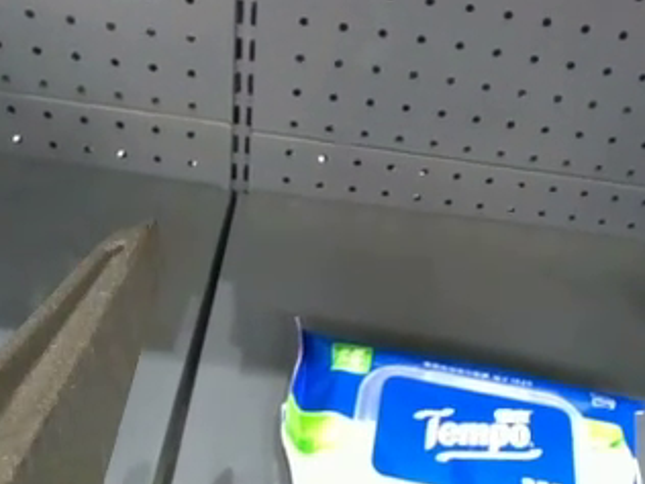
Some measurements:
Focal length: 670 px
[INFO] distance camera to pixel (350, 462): 29.7cm
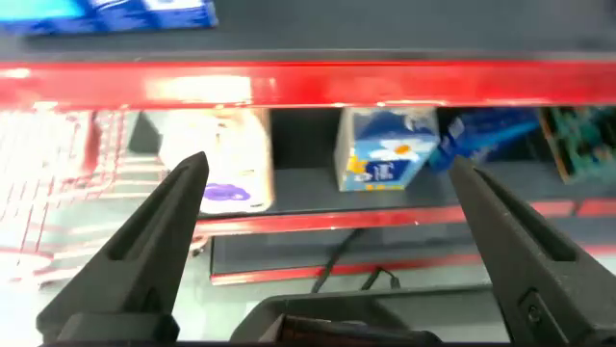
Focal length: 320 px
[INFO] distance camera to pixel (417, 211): 66.4cm
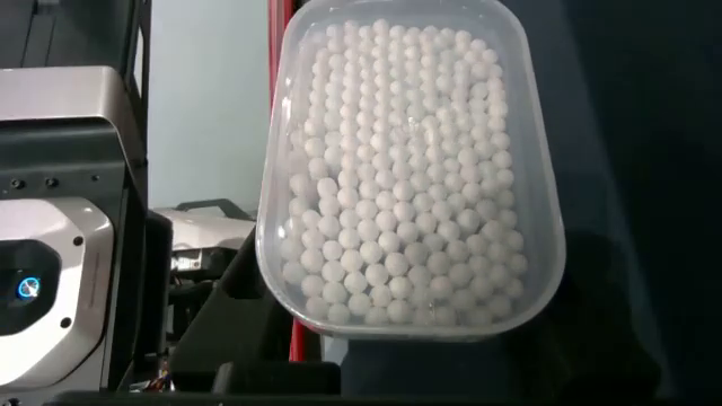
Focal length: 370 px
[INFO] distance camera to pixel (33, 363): 25.1cm
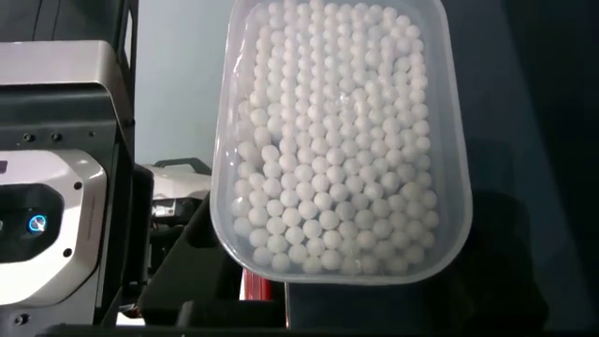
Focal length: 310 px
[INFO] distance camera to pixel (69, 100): 30.5cm
